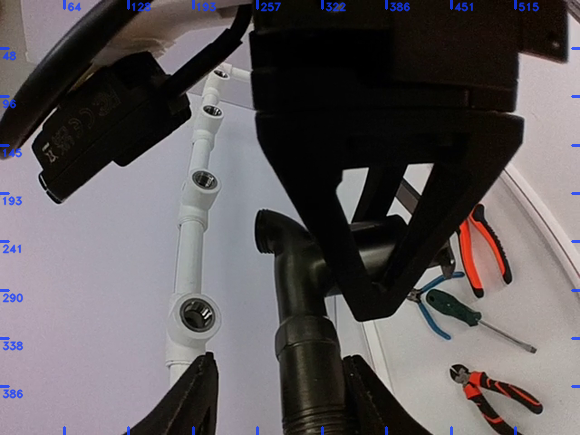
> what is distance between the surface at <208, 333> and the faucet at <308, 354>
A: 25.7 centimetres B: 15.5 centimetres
B: 15.5 centimetres
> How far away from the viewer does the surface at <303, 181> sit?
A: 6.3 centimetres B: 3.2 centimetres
A: 6.3 centimetres
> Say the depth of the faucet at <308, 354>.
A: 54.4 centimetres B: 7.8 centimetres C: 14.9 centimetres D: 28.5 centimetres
B: 7.8 centimetres
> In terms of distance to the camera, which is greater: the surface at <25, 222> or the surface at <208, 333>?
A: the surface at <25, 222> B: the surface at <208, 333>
A: the surface at <25, 222>
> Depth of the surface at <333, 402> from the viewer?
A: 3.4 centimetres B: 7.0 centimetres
B: 7.0 centimetres
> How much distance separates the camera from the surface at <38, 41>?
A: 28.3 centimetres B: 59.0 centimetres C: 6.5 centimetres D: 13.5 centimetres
B: 59.0 centimetres
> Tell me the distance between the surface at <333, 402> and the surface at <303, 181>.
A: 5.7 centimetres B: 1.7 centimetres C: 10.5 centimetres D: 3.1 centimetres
A: 5.7 centimetres
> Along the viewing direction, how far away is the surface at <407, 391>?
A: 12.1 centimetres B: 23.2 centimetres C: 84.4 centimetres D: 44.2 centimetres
D: 44.2 centimetres
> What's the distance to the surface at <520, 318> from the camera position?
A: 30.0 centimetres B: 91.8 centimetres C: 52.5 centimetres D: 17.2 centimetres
A: 30.0 centimetres
